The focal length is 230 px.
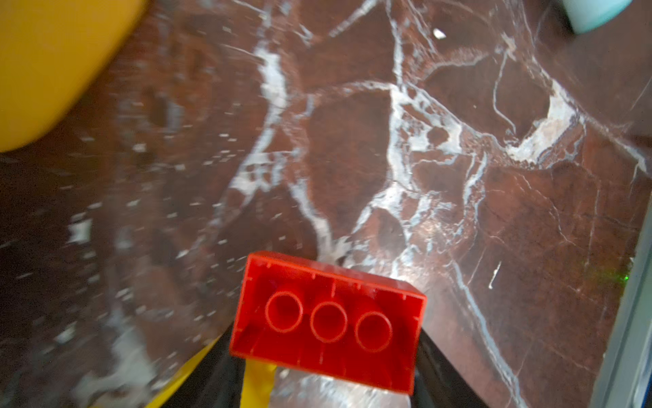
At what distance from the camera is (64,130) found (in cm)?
12.7

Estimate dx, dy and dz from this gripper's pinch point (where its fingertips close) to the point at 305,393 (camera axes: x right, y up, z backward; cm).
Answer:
(-1.0, -4.8, -3.1)

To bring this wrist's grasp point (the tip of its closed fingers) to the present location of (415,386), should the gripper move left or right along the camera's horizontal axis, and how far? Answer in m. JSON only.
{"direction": "right", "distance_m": 0.032}

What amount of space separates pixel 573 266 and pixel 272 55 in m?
0.229

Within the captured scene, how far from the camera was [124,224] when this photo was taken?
0.126 m

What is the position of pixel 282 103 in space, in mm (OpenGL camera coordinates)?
(-25, 57, -140)

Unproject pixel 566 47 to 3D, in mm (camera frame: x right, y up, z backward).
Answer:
(172, 103, -161)

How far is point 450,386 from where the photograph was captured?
0.061 metres

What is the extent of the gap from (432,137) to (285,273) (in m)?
0.122

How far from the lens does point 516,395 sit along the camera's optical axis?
0.136 meters

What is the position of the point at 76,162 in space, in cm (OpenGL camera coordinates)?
(-13.7, 2.1, -12.6)

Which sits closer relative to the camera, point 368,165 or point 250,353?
point 250,353

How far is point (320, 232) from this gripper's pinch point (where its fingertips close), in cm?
5.2

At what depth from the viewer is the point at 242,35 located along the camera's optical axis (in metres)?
0.141

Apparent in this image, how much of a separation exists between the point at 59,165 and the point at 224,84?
98 mm

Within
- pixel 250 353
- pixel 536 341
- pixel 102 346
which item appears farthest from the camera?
pixel 536 341

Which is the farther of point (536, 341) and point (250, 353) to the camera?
point (536, 341)

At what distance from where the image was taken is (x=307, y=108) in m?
0.141

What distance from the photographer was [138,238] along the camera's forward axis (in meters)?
0.126

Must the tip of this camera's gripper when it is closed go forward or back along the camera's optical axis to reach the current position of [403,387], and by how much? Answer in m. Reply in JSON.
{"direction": "back", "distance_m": 0.022}

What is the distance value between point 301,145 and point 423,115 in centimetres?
8.1

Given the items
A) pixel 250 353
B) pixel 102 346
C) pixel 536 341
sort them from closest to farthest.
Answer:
pixel 250 353 < pixel 102 346 < pixel 536 341

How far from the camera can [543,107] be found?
0.509ft

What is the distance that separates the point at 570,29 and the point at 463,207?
0.490ft

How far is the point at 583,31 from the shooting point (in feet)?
0.514

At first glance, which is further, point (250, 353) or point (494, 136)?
point (494, 136)

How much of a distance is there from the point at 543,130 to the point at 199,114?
223 mm
